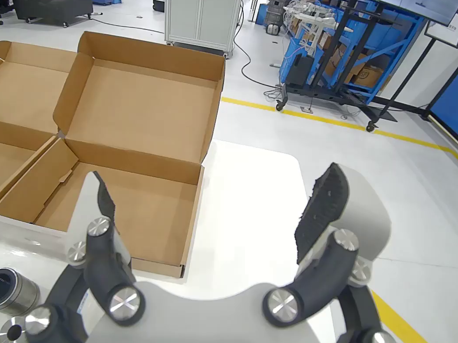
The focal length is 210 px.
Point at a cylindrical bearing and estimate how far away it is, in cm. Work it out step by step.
Pixel: (4, 290)
Endpoints: (2, 312), (15, 270)
Apparent size = sqrt((15 - 2)^2 + (312 - 270)^2) = 44 px
Real size ≈ 5.6 cm
Distance from the camera = focal length * real size / apparent size = 210 * 5.6 / 44 = 26.7 cm
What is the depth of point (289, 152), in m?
1.578
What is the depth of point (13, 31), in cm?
244.3
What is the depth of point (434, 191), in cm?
153.3
